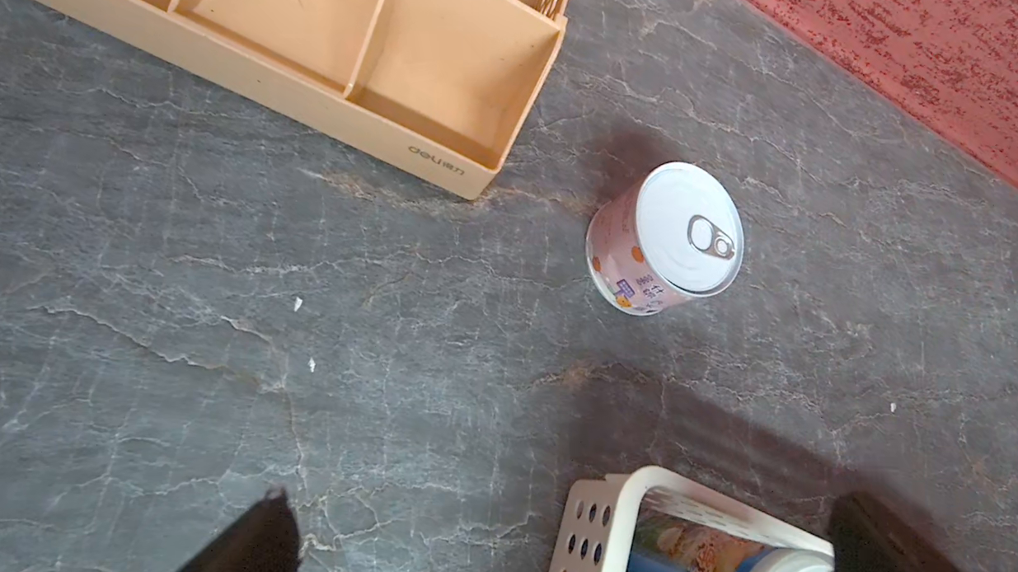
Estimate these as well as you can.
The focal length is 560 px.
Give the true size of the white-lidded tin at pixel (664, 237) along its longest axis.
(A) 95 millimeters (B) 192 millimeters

A

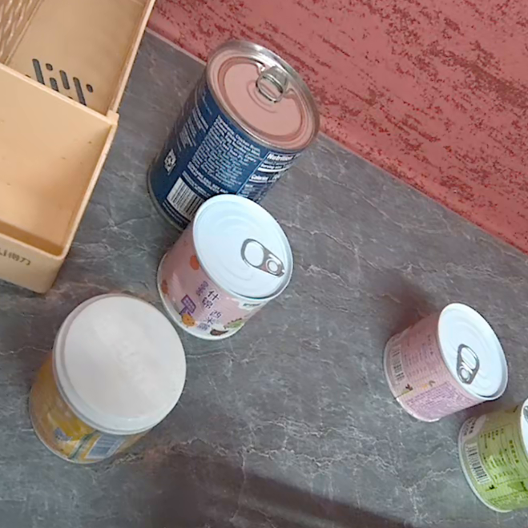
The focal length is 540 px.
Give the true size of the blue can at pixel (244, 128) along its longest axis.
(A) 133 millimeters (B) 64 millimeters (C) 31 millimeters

A

